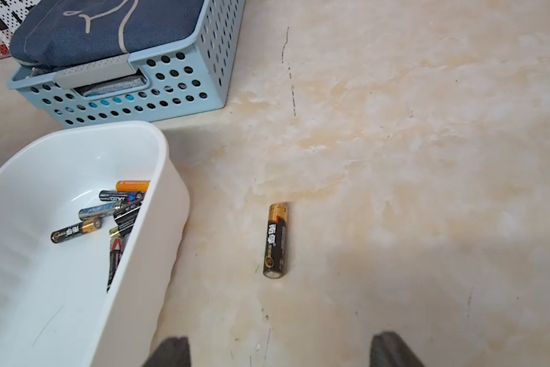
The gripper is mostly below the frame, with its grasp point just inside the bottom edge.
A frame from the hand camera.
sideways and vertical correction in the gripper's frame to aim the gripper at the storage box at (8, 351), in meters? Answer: To line the gripper up with the storage box at (8, 351) in its own frame, it should move 0.204 m to the left and 0.144 m down.
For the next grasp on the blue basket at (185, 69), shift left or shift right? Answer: My answer: left.
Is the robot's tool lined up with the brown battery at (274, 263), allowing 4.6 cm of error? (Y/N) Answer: N.
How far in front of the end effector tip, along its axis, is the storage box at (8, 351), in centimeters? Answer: Approximately 10.9 cm.
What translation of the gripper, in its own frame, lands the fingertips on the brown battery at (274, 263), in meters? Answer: It's 0.003 m to the left, 0.072 m down and 0.119 m forward in the gripper's frame.
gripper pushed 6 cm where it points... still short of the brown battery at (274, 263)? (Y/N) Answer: Y.
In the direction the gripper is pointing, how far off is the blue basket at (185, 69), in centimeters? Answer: It's 26.4 cm.
